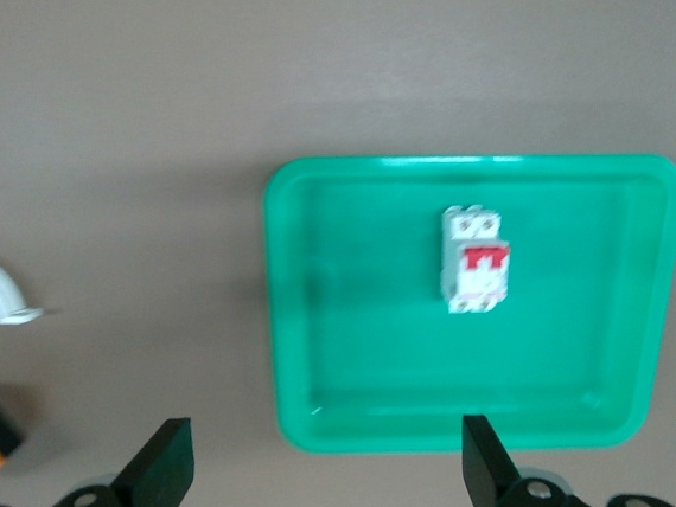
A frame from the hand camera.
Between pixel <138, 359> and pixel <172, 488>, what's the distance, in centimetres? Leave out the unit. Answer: 32.4
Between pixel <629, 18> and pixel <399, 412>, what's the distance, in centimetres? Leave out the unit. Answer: 38.2
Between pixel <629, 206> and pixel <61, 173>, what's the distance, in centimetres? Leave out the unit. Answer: 47.6
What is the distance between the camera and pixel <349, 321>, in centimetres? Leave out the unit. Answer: 41.3
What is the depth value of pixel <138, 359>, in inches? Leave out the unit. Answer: 16.8
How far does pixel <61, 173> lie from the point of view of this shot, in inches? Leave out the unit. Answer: 15.1
